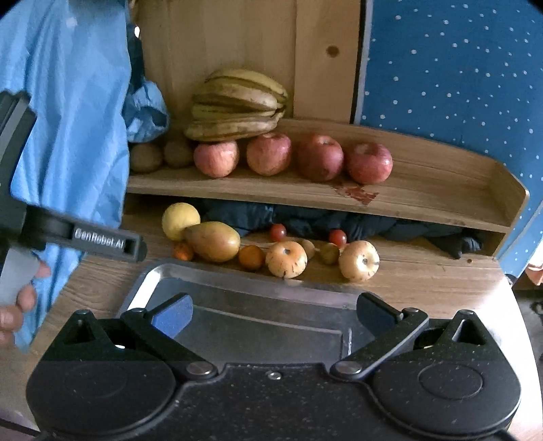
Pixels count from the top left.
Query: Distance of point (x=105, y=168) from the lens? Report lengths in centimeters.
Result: around 30.5 centimeters
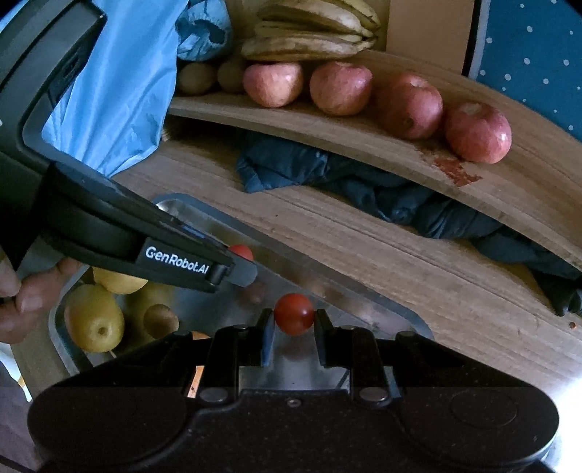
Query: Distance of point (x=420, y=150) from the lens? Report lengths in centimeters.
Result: around 22.2 centimeters
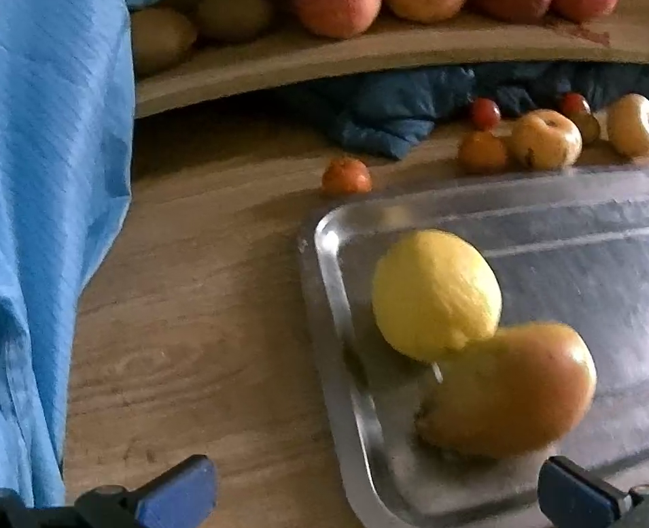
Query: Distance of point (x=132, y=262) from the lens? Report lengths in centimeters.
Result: around 29.9 centimeters
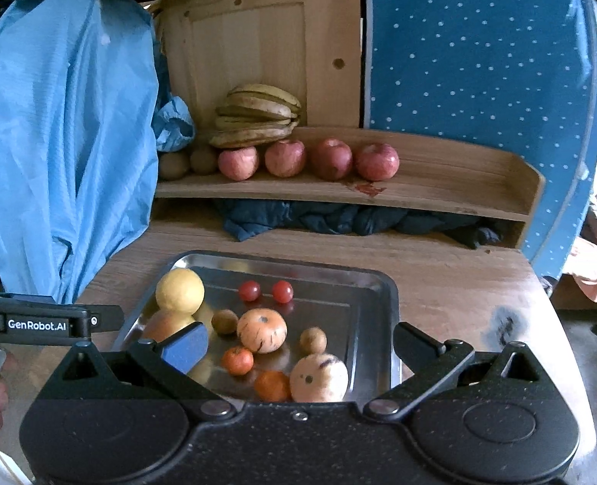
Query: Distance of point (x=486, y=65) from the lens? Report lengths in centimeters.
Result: around 32.4 centimeters
